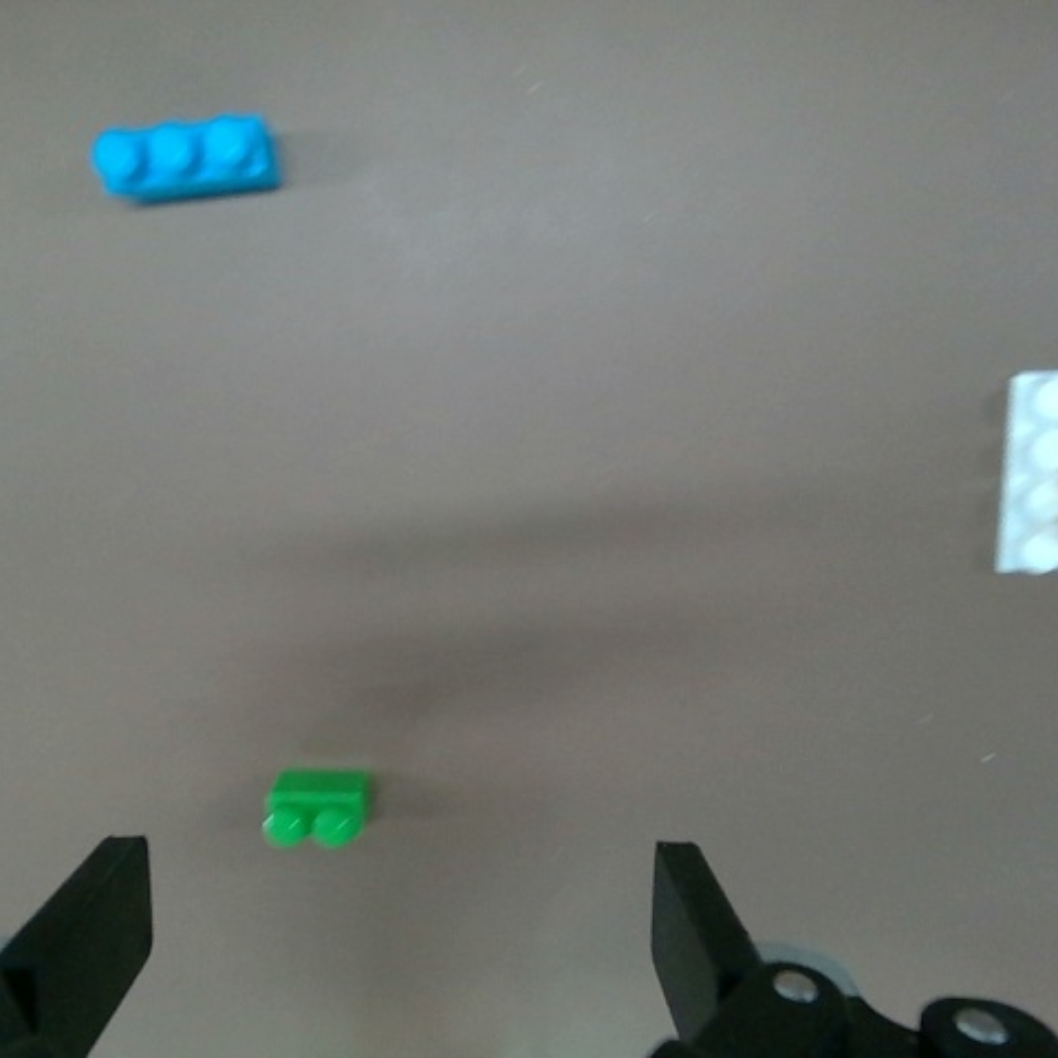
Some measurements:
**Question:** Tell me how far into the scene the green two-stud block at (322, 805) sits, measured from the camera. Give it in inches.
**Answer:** The distance between the lens and the green two-stud block at (322, 805) is 22.4 inches.

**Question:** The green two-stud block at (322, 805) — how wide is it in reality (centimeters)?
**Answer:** Measured across, the green two-stud block at (322, 805) comes to 6.7 centimeters.

